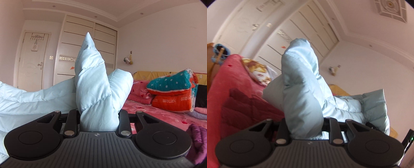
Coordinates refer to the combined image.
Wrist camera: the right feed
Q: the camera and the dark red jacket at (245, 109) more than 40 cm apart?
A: No
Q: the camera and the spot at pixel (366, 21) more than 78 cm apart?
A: Yes
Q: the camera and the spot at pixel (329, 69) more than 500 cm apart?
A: No
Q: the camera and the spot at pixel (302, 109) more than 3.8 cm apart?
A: Yes
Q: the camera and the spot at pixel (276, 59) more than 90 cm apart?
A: Yes
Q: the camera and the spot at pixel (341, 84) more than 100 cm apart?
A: Yes
